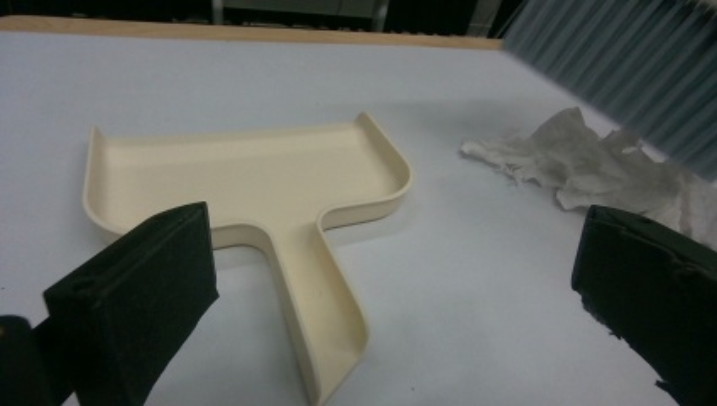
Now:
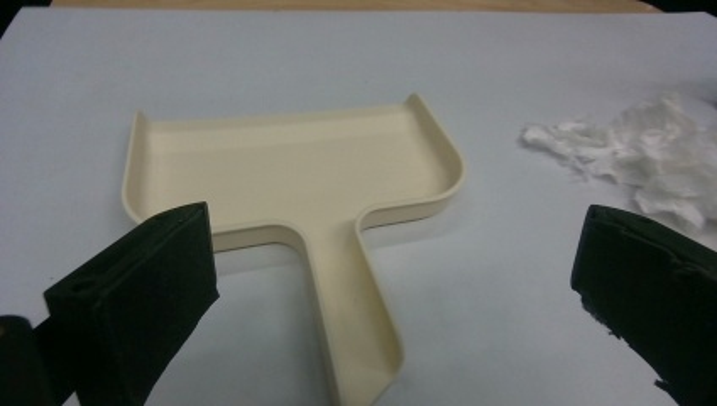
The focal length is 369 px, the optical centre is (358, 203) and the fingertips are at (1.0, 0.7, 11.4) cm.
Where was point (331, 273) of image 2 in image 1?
[297, 267]
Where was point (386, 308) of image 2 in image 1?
[352, 294]
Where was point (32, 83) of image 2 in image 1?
out of view
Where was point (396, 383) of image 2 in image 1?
[362, 362]
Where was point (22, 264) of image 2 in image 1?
out of view
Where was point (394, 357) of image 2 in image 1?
[360, 336]
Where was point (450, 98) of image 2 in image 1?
[395, 118]
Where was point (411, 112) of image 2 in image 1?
[361, 128]
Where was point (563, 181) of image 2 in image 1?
[498, 186]
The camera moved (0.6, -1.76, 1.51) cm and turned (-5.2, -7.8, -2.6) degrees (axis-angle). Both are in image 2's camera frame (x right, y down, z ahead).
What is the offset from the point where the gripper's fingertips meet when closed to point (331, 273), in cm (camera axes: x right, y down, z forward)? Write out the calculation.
In image 1: (297, 267)
Lens distortion: small
Without the rotation = (297, 267) rotated by (5.2, 7.8, 2.6) degrees = (346, 231)
Parallax in y = 231 - 273 = -42 px
Pixels from centre = 231 - 203 = 28 px
Depth = (focal length * move down - pixels from centre * move ahead) / parallax = (369 * (-1.76) - 28 * 1.51) / (-42) = (-649.44 - 42.28) / (-42) = -691.72 / (-42) = 16.5 cm
Right of the camera = (x - centre x) * depth / focal length = (331 - 358) * 16.5 / 369 = -1.2 cm
Down from the camera = (y - centre y) * depth / focal length = (273 - 203) * 16.5 / 369 = 3.1 cm
Offset = (right, down, depth) - fingertips = (-1.2, 3.1, 16.5) - (1.0, 0.7, 11.4) = (-2.2, 2.4, 5.1) cm
Is that point where the fingertips would close? no
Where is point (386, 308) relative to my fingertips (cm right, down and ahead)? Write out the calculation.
In image 1: (352, 294)
Lens distortion: small
Without the rotation = (352, 294) rotated by (5.2, 7.8, 2.6) degrees = (399, 260)
Parallax in y = 260 - 308 = -48 px
Pixels from centre = 260 - 203 = 57 px
Depth = (focal length * move down - pixels from centre * move ahead) / parallax = (369 * (-1.76) - 57 * 1.51) / (-48) = (-649.44 - 86.07) / (-48) = -735.51 / (-48) = 15.3 cm
Right of the camera = (x - centre x) * depth / focal length = (386 - 358) * 15.3 / 369 = 1.2 cm
Down from the camera = (y - centre y) * depth / focal length = (308 - 203) * 15.3 / 369 = 4.4 cm
Offset = (right, down, depth) - fingertips = (1.2, 4.4, 15.3) - (1.0, 0.7, 11.4) = (0.2, 3.7, 3.9) cm
Is that point where the fingertips would close? no
